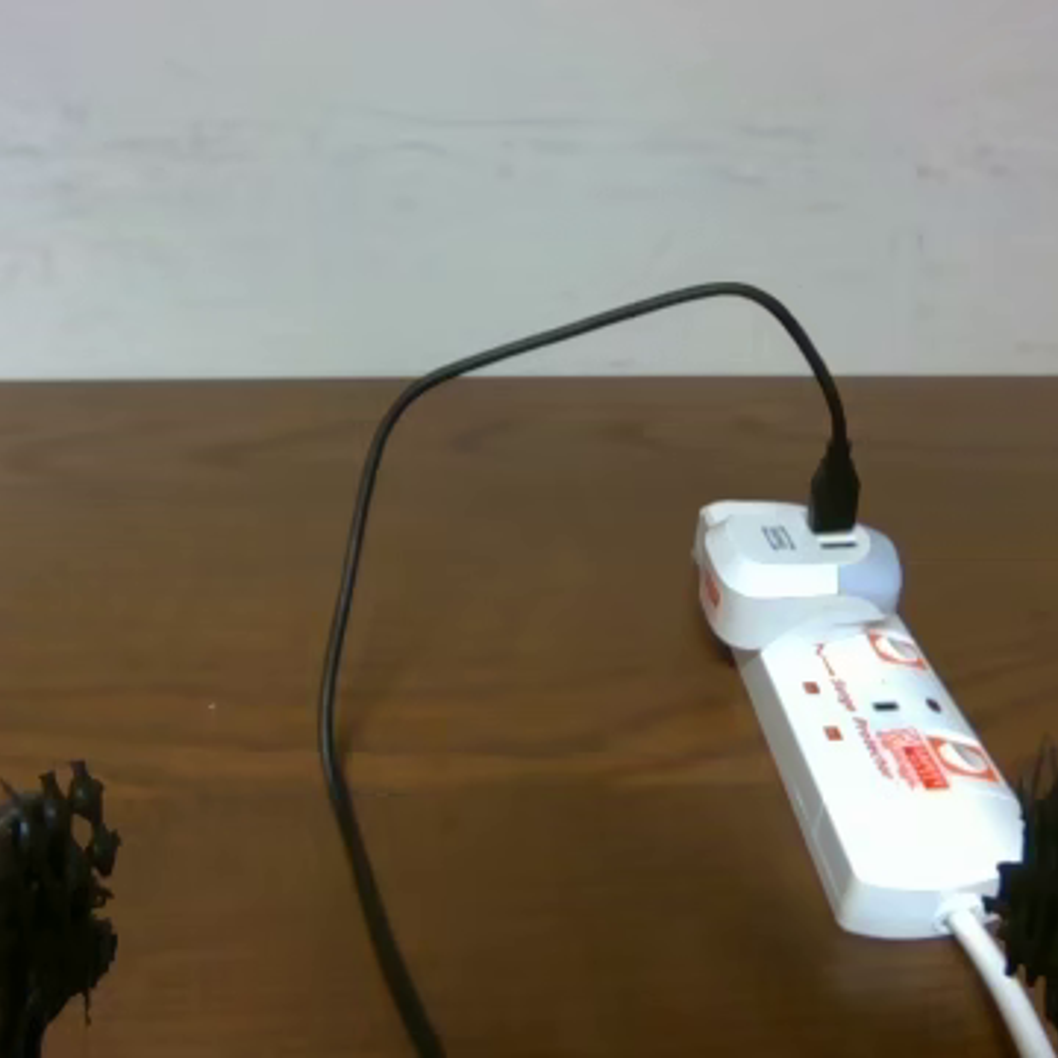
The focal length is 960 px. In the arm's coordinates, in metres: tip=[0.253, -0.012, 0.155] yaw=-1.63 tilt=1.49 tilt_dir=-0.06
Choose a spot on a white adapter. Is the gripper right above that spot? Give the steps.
White adapter: pixel (909, 818)
Spot straight below the gripper: below the image
Offset right in the image ≈ 0.111 m
Offset up in the image ≈ 0.137 m
Image right, in the arm's axes = (cos(yaw), sin(yaw)) = (cos(-1.63), sin(-1.63)) = (-0.059, -0.998)
Image up, in the arm's axes = (-sin(yaw), cos(yaw)) = (0.998, -0.059)
Move = offset right × image right + offset up × image up = 0.111 × (-0.059, -0.998) + 0.137 × (0.998, -0.059) = (0.130, -0.119) m
New position = tip + move = (0.253, -0.012) + (0.130, -0.119) = (0.383, -0.131) m
Distance to move = √(0.130² + (-0.119)²) = 0.176 m
Lined up (within 0.02 m)? 0.176 ≥ 0.02, so no
